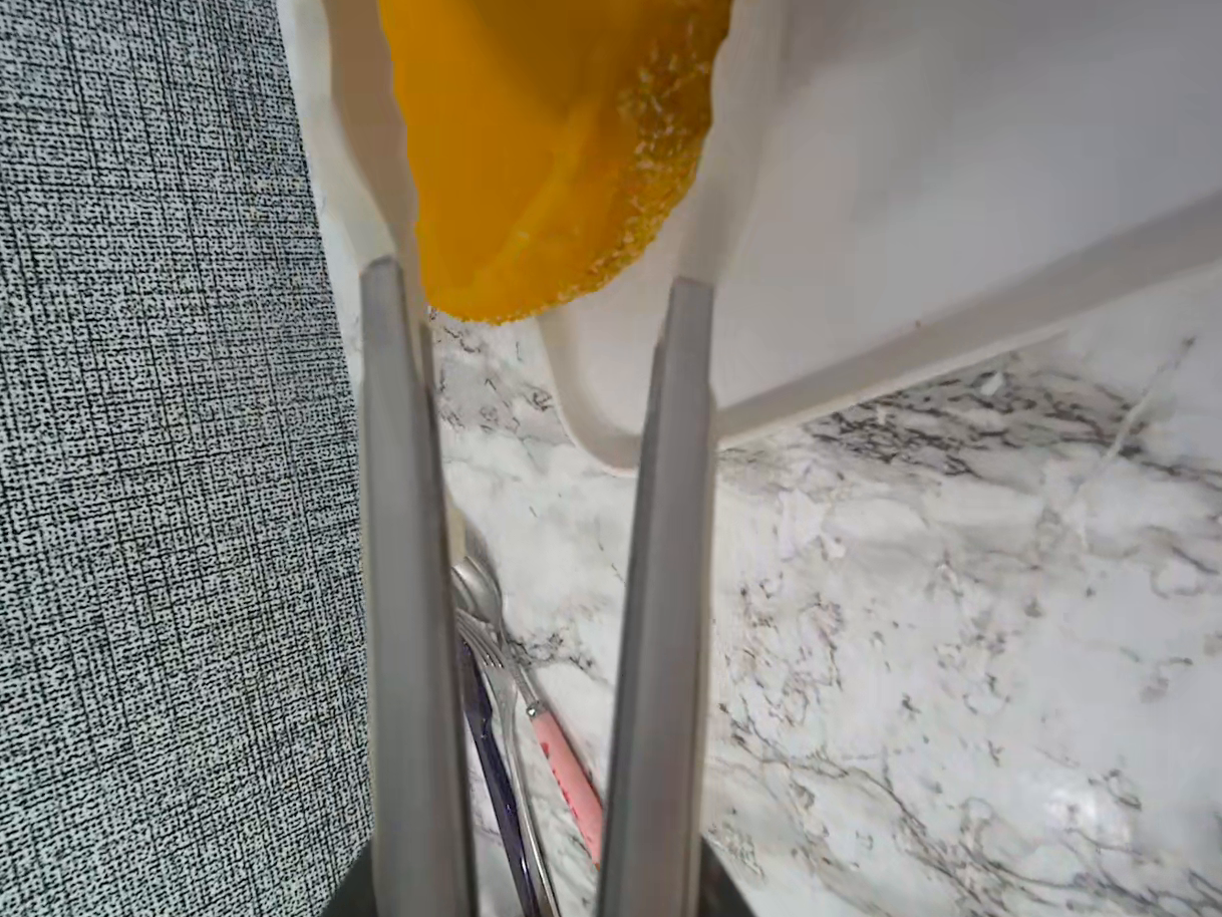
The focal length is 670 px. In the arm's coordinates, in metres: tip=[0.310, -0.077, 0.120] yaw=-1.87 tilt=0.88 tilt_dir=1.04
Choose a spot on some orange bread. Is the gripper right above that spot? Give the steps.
Orange bread: pixel (539, 77)
Where the gripper would land: (889, 600)
Gap right in the picture ≈ -0.056 m
Gap up in the picture ≈ 0.110 m
Picture right, in the arm's axes = (cos(yaw), sin(yaw)) = (cos(-1.87), sin(-1.87)) = (-0.295, -0.956)
Picture up, in the arm's axes = (-sin(yaw), cos(yaw)) = (0.956, -0.295)
Move = gap right * picture right + gap up * picture up = -0.056 * (-0.295, -0.956) + 0.110 * (0.956, -0.295) = (0.122, 0.021) m
New position = tip + move = (0.310, -0.077) + (0.122, 0.021) = (0.432, -0.056) m
Length of the move = sqrt(0.122^2 + 0.021^2) = 0.124 m
Lined up (within 0.02 m)? 0.124 >= 0.02, so no
